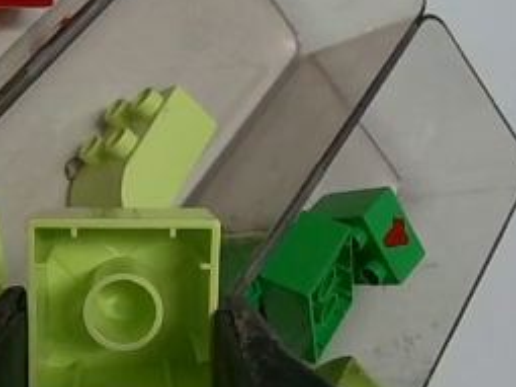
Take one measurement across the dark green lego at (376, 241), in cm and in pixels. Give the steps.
Actual size ≈ 3.8 cm
Edge pixels: (348, 193), (401, 282)
Size in the image = √((401 − 348)² + (282 − 193)²) = 104 px
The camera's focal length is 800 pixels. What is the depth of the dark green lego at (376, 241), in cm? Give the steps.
Depth = focal length × actual size / size in the image = 800 × 3.8 / 104 = 29.2 cm
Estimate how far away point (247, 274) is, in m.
0.214
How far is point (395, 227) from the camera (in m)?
0.287
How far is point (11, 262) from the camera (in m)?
0.242
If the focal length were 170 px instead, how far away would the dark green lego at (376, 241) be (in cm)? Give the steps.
Depth = focal length × actual size / size in the image = 170 × 3.8 / 104 = 6.2 cm
